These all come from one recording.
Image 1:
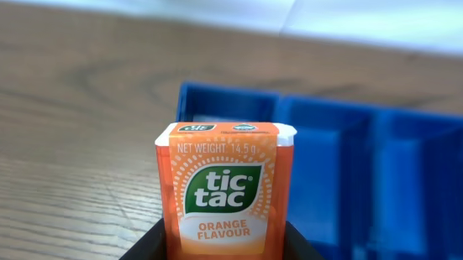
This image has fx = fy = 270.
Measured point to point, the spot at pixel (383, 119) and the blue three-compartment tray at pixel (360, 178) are 68 millimetres apart.
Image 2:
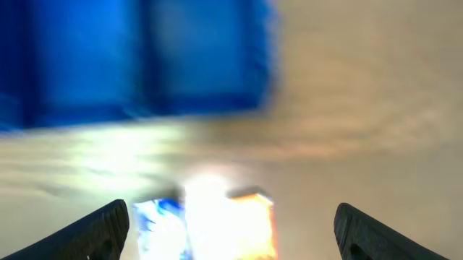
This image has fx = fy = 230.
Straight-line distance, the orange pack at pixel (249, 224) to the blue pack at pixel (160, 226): 90 millimetres.
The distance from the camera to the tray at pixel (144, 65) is 230 millimetres.
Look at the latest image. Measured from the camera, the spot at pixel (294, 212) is 253 millimetres away.
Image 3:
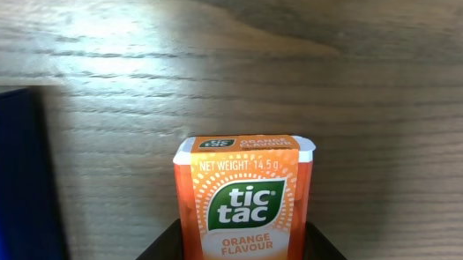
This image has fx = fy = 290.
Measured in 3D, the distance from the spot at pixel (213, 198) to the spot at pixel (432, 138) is 78 millimetres.
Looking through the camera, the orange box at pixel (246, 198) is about 81 millimetres away.
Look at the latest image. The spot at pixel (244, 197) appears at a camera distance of 81 millimetres.
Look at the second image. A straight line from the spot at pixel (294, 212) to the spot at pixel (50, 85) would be 273 millimetres long.
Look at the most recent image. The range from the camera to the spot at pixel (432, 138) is 96 millimetres.
